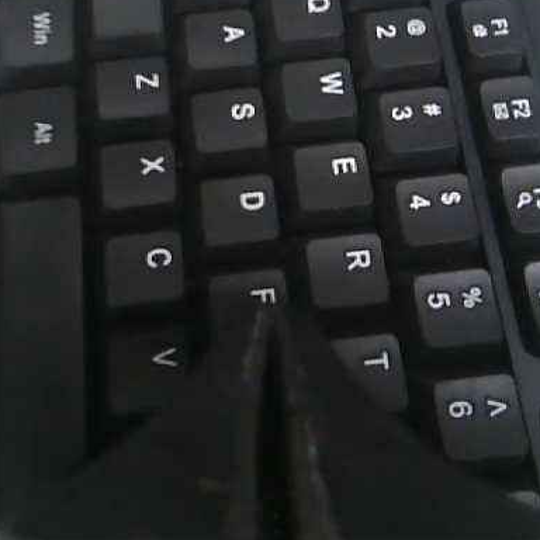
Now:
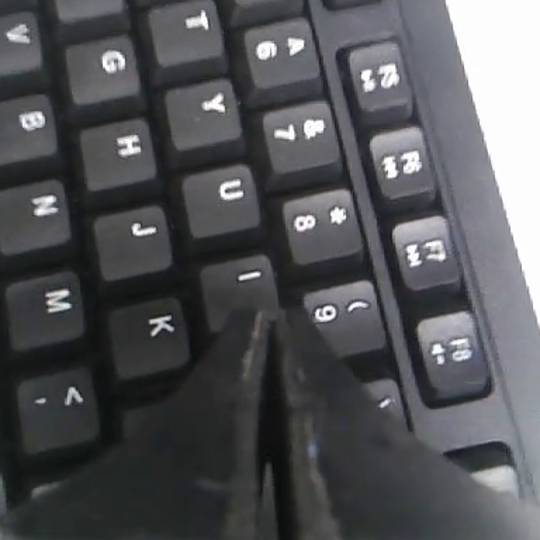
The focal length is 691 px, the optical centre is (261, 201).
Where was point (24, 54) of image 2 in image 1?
[170, 382]
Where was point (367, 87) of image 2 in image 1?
out of view
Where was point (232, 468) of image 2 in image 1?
on the gripper
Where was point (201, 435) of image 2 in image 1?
on the gripper
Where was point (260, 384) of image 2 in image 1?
on the gripper
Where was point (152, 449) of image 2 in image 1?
on the gripper
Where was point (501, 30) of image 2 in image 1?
out of view
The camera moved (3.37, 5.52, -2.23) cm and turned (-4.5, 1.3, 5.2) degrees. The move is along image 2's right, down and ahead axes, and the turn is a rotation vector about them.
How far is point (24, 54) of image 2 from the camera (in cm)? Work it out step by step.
Match in image 1: (170, 382)
Lens distortion: small
Without the rotation = (170, 382) rotated by (4.5, -1.3, -5.2) degrees = (170, 334)
Disparity in y = 334 - 54 = 280 px
Pixels from centre = 334 - 201 = 133 px
Depth = (focal length · move down - pixels from centre · move ahead) / disparity = (691 · 5.52 - 133 · (-2.23)) / 280 = (3814.32 - (-296.59)) / 280 = 4110.91 / 280 = 14.7 cm
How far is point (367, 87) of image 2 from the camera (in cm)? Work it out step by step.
Match in image 1: out of view, so can't triangulate
Estimated depth ≈ 14.4 cm
